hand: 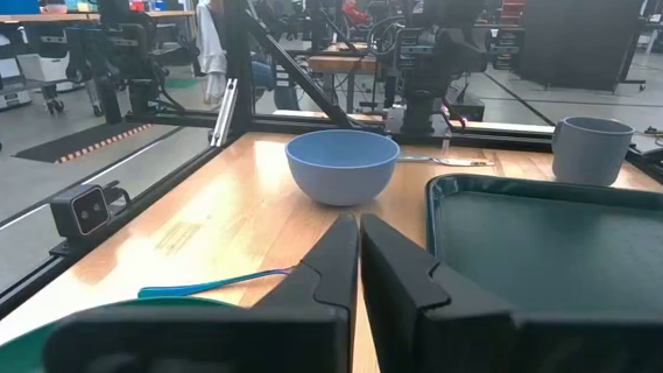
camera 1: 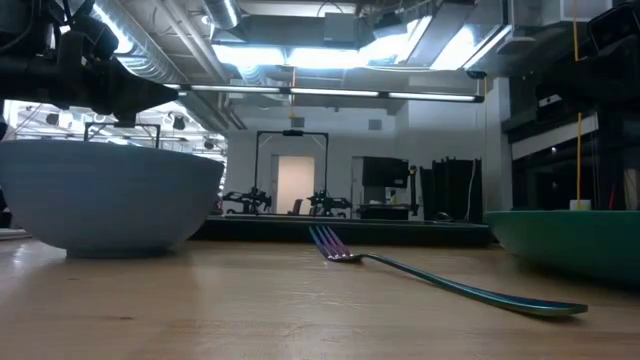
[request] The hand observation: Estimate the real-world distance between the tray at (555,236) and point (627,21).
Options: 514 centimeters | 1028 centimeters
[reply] 514 centimeters
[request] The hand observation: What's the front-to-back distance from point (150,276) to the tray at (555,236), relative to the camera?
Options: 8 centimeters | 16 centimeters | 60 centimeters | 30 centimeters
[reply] 8 centimeters
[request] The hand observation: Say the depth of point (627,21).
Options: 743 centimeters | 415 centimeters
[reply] 415 centimeters
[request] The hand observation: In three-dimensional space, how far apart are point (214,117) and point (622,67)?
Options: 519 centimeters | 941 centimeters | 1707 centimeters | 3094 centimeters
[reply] 519 centimeters
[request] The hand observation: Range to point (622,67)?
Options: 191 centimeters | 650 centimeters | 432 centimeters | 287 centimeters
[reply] 432 centimeters
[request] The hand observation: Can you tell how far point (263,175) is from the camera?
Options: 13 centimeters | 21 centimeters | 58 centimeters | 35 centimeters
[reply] 58 centimeters
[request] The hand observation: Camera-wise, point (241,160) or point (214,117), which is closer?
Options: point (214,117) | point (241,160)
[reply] point (241,160)
